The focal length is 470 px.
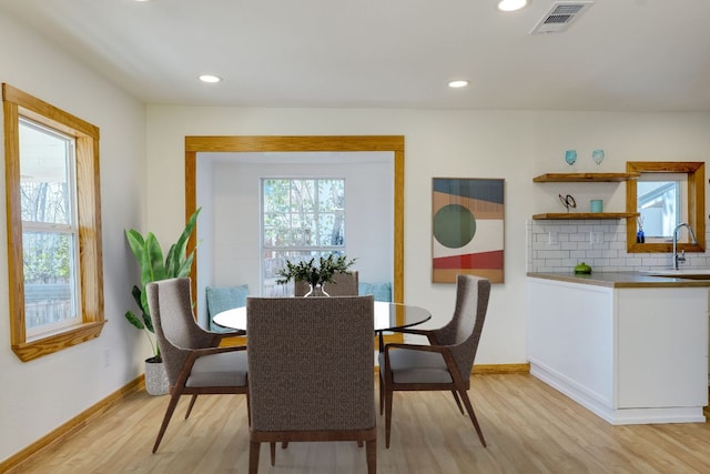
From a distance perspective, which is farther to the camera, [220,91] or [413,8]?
[220,91]

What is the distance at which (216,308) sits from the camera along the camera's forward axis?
16.0 feet

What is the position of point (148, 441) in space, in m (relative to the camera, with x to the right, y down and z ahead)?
(-1.19, 1.18, 2.72)

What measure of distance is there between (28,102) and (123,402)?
2.12m

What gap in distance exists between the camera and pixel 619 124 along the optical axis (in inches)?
167

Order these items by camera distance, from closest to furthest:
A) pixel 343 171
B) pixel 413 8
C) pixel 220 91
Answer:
1. pixel 413 8
2. pixel 220 91
3. pixel 343 171

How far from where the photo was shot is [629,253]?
4.23 metres

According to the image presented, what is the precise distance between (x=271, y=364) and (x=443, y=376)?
41.6 inches

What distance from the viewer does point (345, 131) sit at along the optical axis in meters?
4.09

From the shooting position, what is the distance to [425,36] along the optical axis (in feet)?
8.73

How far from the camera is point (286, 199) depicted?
566cm

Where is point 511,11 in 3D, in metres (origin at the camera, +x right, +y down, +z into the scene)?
(0.79, -1.13, 2.37)

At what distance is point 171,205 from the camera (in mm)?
4051

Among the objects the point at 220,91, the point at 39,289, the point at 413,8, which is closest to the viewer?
the point at 413,8

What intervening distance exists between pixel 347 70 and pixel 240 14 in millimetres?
949

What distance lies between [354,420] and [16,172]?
211cm

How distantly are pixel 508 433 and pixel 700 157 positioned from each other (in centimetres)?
326

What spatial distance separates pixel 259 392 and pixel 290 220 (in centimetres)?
390

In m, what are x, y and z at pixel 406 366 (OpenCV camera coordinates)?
(0.28, 0.70, 2.54)

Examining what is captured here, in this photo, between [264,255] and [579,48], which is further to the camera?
[264,255]

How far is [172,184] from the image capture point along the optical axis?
4.05m

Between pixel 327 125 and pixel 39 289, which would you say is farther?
pixel 327 125

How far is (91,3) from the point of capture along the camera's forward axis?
230 centimetres
